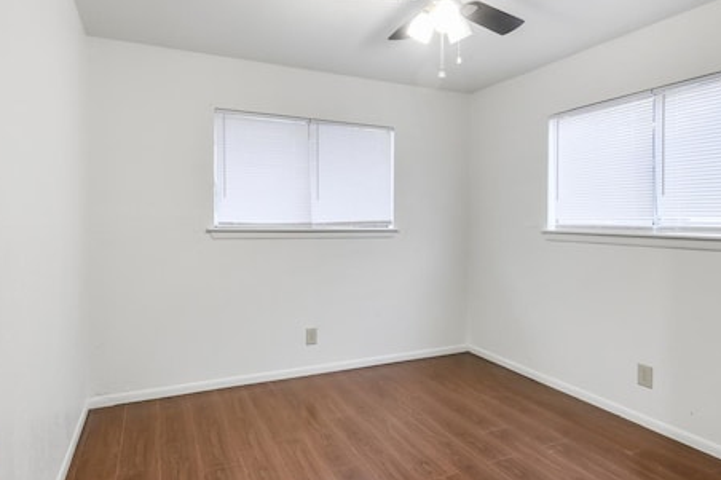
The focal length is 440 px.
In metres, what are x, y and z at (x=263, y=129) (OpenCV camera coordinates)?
(-0.72, -0.83, 3.31)

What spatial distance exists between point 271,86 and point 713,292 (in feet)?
9.98

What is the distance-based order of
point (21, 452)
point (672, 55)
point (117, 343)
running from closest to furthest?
point (21, 452)
point (672, 55)
point (117, 343)

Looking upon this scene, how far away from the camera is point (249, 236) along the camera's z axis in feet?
10.7

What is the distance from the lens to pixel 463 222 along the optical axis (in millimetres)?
4097

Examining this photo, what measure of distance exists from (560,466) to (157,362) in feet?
8.28

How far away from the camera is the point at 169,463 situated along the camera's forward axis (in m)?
2.29

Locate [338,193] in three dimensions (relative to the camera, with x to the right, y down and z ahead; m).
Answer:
(-0.17, -0.38, 3.59)

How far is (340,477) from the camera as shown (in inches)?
85.7

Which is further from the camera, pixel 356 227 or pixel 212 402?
pixel 356 227

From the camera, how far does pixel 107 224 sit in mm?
2878

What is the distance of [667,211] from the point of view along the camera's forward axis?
261 cm

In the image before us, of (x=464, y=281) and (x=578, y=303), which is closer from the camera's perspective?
(x=578, y=303)

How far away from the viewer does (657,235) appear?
2.58 m

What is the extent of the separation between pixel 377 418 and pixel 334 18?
2401 millimetres

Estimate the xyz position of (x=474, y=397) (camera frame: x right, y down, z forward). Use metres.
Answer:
(0.79, 1.08, 3.11)

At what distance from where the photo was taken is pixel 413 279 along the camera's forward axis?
3.89 metres

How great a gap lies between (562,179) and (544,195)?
166 millimetres

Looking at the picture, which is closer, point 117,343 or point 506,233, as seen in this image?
point 117,343

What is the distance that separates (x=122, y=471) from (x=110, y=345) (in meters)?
0.96

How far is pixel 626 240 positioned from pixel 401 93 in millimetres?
2066

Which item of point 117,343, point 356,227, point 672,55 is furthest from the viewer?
point 356,227

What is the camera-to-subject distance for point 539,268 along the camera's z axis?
134 inches
